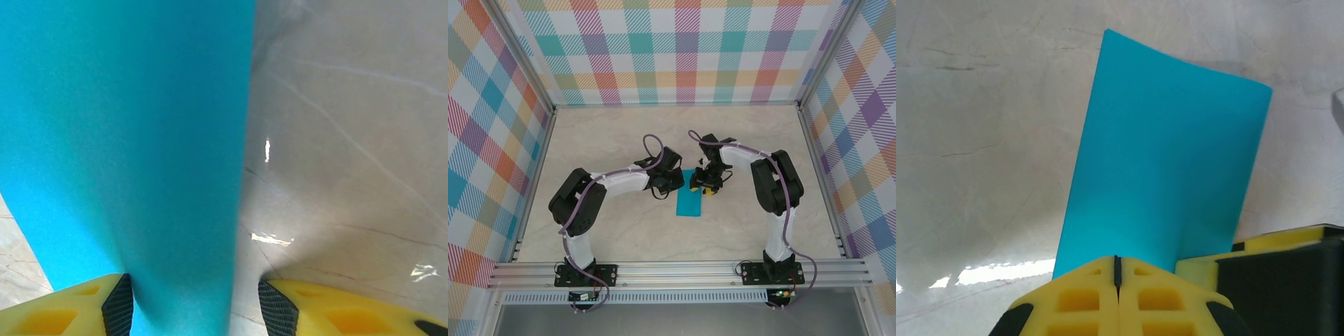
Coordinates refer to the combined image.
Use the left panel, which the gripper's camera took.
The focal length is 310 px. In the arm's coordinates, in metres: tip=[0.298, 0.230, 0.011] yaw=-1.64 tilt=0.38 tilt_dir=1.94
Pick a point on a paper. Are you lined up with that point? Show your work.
Paper: pixel (120, 113)
Where the gripper would land: (202, 282)
Error right in the picture ≈ -0.020 m
Error up in the picture ≈ 0.053 m
Picture right, in the arm's axes = (cos(yaw), sin(yaw)) = (cos(-1.64), sin(-1.64)) = (-0.069, -0.998)
Picture up, in the arm's axes = (-sin(yaw), cos(yaw)) = (0.998, -0.069)
Move = error right × picture right + error up × picture up = -0.020 × (-0.069, -0.998) + 0.053 × (0.998, -0.069) = (0.054, 0.016) m
New position = tip + move = (0.298, 0.230) + (0.054, 0.016) = (0.352, 0.246) m
Distance to move = √(0.054² + 0.016²) = 0.056 m
Lined up (within 0.02 m)? 0.056 ≥ 0.02, so no
